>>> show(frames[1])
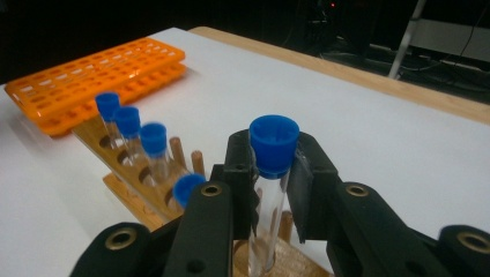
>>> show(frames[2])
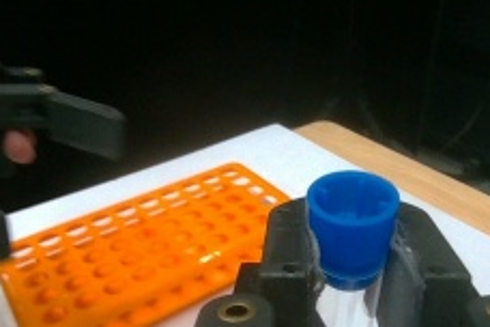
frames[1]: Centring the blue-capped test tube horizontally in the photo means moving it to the right.
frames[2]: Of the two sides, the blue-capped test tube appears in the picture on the right.
